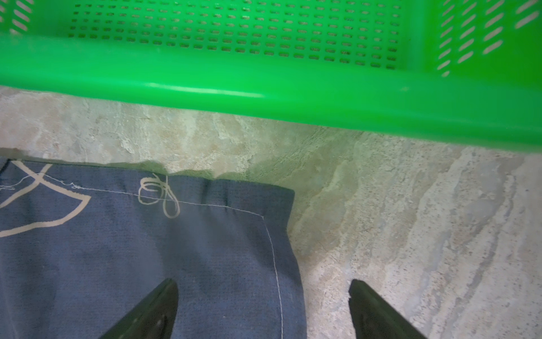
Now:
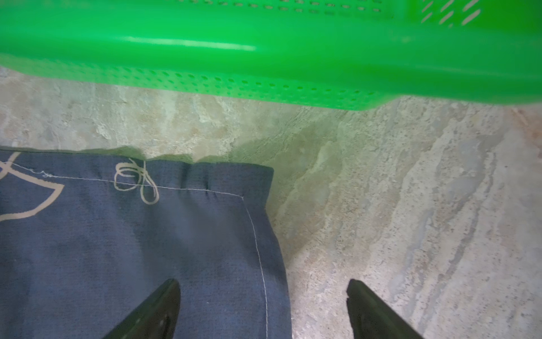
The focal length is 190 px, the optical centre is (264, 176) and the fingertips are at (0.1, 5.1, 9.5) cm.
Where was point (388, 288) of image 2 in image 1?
[403, 309]
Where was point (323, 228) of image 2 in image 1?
[338, 246]
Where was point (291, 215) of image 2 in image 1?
[306, 232]
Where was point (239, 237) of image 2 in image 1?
[257, 254]
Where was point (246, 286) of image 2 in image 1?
[262, 302]
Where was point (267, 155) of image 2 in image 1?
[284, 172]
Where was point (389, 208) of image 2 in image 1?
[405, 229]
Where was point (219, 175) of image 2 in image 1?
[239, 193]
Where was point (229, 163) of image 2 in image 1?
[250, 183]
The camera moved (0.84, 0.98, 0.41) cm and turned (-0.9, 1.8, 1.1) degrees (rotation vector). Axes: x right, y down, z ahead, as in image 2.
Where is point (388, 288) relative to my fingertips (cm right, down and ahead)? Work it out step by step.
Match in image 1: (403, 309)
Lens distortion: small
Corrected for the turn = (403, 309) rotated by (0.9, -1.8, -1.1) degrees = (395, 299)
Shift in y = 299 - 288 = 11 px
Pixels from centre = 299 - 176 = 123 px
Depth = (focal length × move down - pixels from centre × move ahead) / shift = (190 × 0.98 - 123 × 0.41) / 11 = (186.2 - 50.43) / 11 = 135.77 / 11 = 12.3 cm
Right of the camera ≈ 8.0 cm
Down from the camera ≈ 6.7 cm
From the fingertips = (right, down, depth) - fingertips = (8.0, 6.7, 12.3) - (0.1, 5.1, 9.5) = (7.9, 1.6, 2.8) cm
Between the fingers? no
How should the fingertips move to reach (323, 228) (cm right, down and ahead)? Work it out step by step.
Match in image 1: (338, 246)
Lens distortion: small
Corrected for the turn = (338, 246) rotated by (0.9, -1.8, -1.1) degrees = (332, 240)
Shift in y = 240 - 228 = 12 px
Pixels from centre = 240 - 176 = 64 px
Depth = (focal length × move down - pixels from centre × move ahead) / shift = (190 × 0.98 - 64 × 0.41) / 12 = (186.2 - 26.24) / 12 = 159.96 / 12 = 13.3 cm
Right of the camera ≈ 4.2 cm
Down from the camera ≈ 3.4 cm
From the fingertips = (right, down, depth) - fingertips = (4.2, 3.4, 13.3) - (0.1, 5.1, 9.5) = (4.1, -1.7, 3.8) cm
Between the fingers? no
